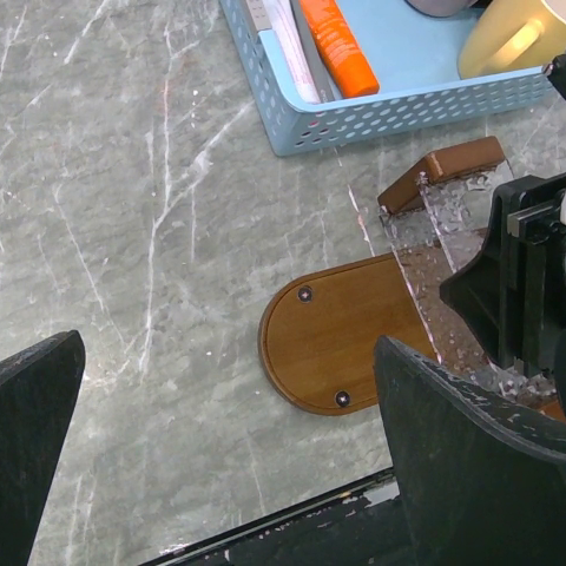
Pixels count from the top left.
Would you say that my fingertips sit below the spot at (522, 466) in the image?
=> No
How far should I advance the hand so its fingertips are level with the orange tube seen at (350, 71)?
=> 31.5 cm
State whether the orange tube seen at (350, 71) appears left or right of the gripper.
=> Right
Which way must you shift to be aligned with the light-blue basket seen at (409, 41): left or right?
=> Right
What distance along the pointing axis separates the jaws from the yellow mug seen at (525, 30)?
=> 29.9 cm
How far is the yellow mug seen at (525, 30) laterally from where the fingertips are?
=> Right 20.6 cm
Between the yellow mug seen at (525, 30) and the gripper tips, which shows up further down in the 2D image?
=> The gripper tips
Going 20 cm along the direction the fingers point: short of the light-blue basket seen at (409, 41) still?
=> Yes
